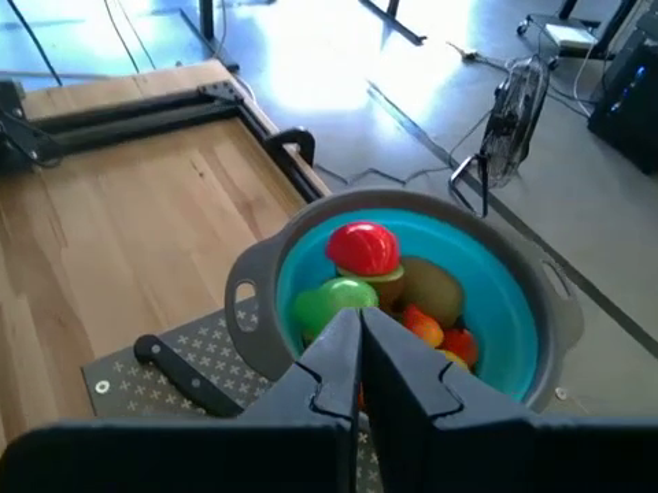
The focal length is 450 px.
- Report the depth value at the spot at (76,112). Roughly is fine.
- I'd say 67 cm.
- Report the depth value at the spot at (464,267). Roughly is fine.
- I'd say 36 cm.
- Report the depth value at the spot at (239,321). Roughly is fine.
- I'd say 26 cm.
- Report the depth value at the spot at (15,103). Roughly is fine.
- I'd say 65 cm.
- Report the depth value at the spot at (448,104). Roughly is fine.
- I'd say 259 cm.
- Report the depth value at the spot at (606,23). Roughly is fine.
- I'd say 309 cm.
